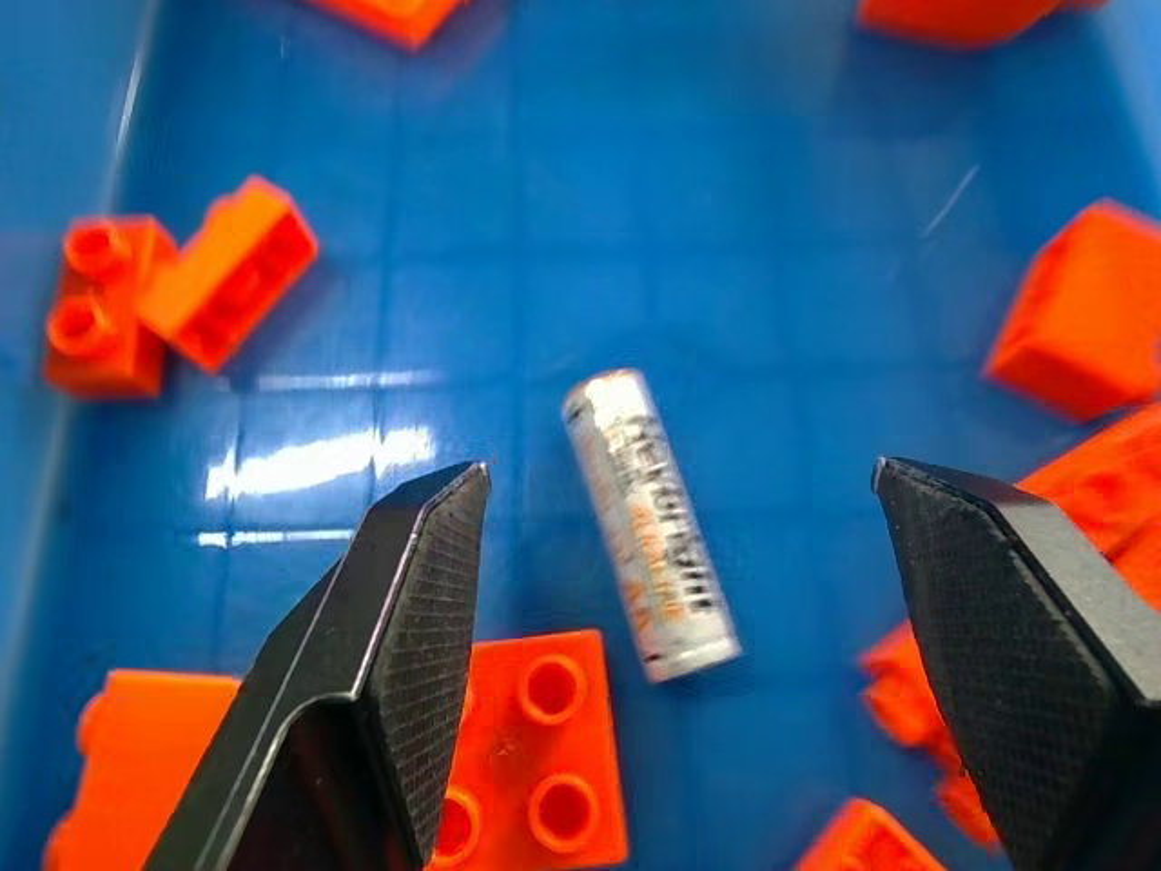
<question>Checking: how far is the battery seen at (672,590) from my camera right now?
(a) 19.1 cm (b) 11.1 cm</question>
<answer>(b)</answer>
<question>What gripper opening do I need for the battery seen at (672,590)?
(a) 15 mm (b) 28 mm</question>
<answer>(a)</answer>
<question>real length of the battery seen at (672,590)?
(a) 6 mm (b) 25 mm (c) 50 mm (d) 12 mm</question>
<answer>(c)</answer>
